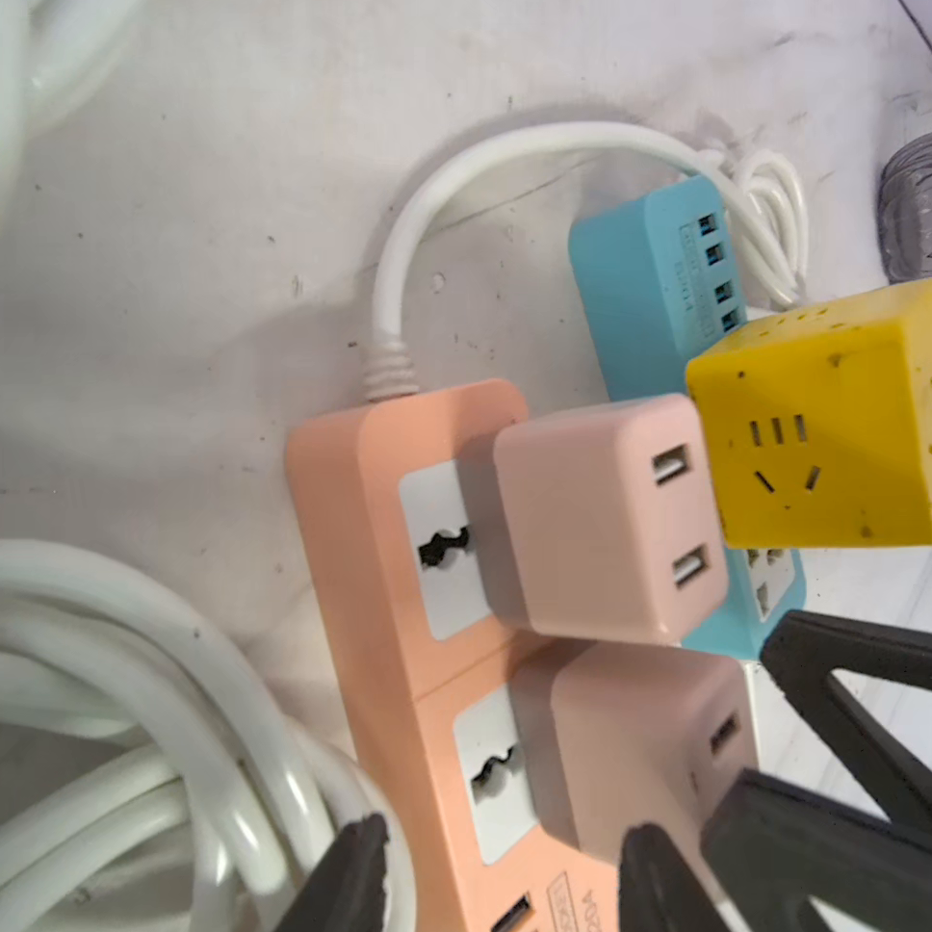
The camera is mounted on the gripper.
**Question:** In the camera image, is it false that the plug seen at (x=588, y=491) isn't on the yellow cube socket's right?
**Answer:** No

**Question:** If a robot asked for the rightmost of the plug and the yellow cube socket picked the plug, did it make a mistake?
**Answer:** Yes

